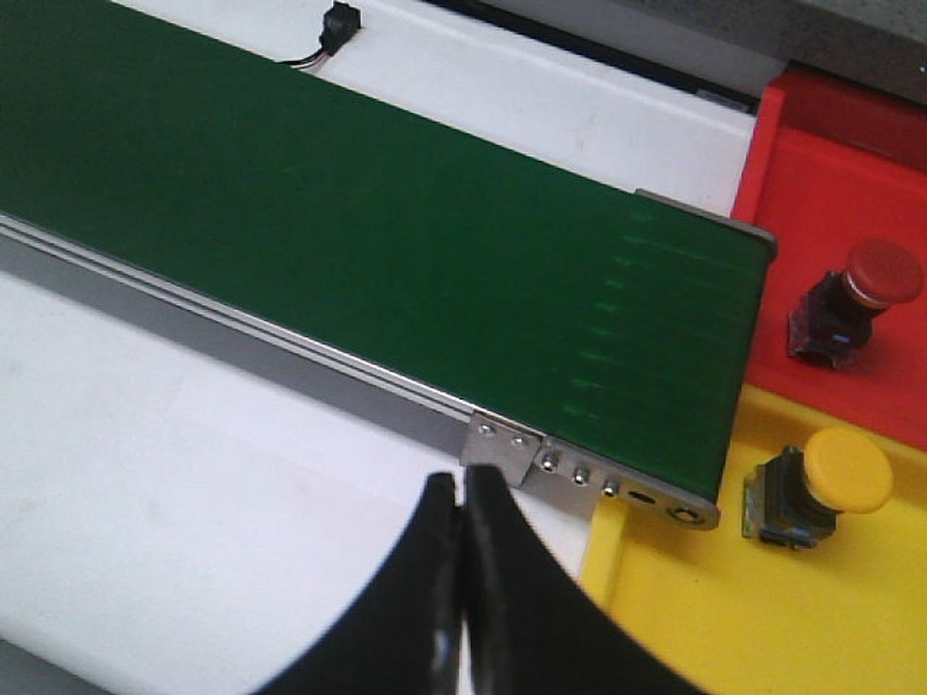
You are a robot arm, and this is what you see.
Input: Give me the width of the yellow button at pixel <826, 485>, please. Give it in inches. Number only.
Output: 1.5
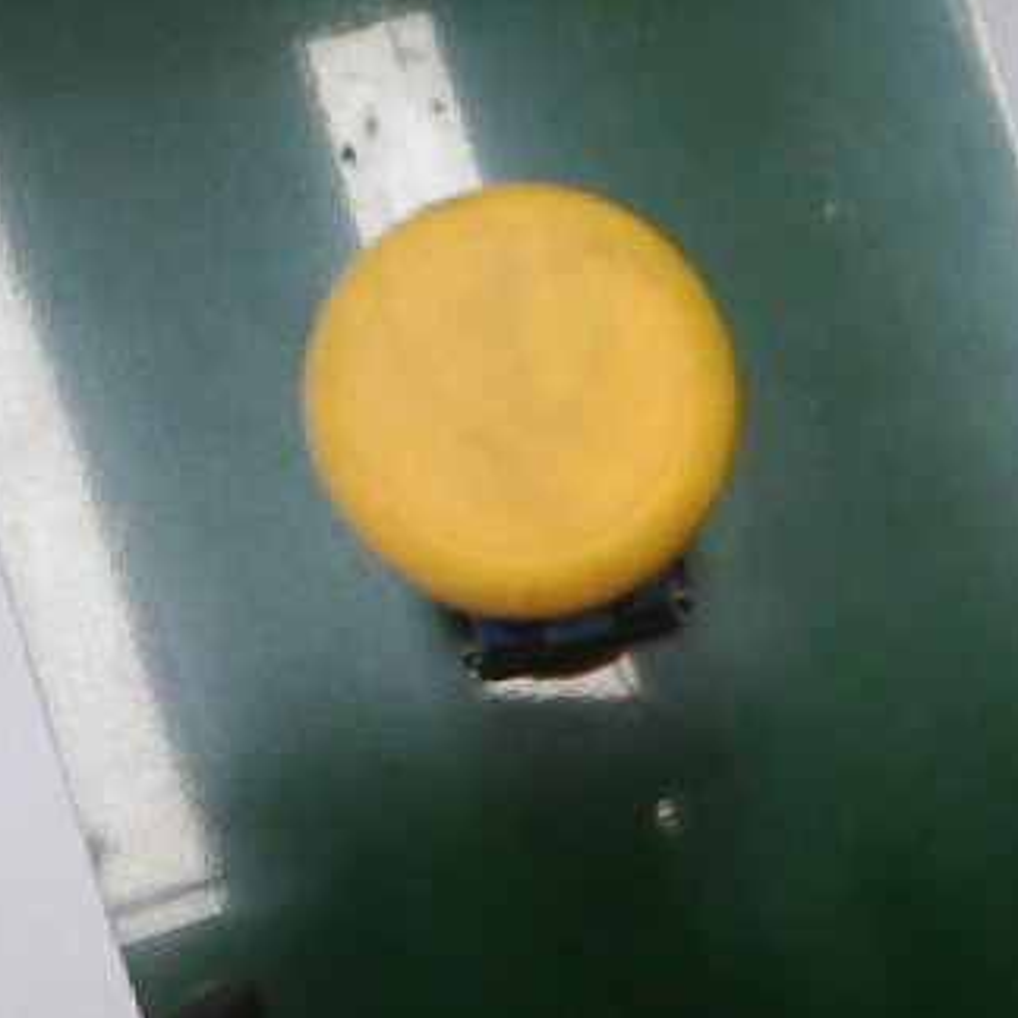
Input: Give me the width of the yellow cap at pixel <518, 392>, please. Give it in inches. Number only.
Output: 1.5
